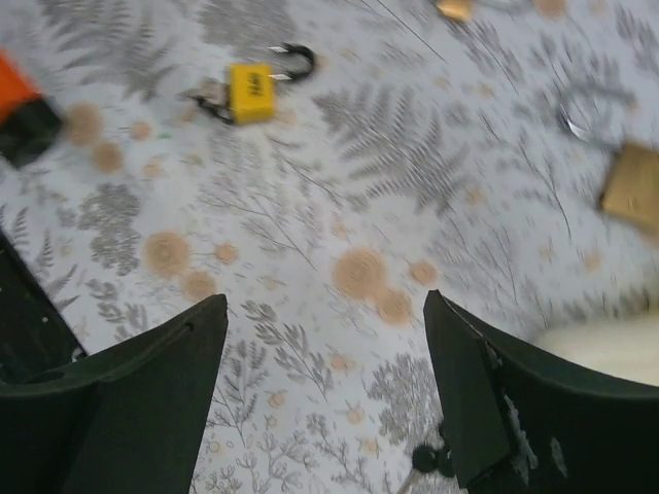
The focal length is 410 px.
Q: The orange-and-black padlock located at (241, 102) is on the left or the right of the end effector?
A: left
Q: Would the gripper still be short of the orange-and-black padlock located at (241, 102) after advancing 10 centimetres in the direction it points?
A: yep
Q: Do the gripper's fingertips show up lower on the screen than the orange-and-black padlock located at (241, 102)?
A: yep
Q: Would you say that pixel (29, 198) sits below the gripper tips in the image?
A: nope
